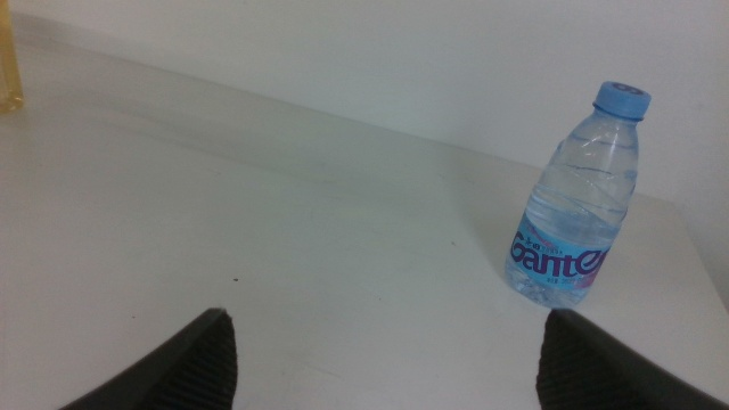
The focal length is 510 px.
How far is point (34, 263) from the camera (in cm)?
35.1
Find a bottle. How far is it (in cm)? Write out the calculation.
Location: (581, 195)
Edge pixels: (531, 298), (636, 89)
Span in pixels = sqrt((636 - 531)**2 + (298 - 89)**2) = 234 px
True span ~ 16.4 cm
Depth = focal length * true span / span in pixels = 510 * 16.4 / 234 = 35.7 cm
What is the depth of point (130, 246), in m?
0.38
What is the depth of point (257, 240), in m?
0.41
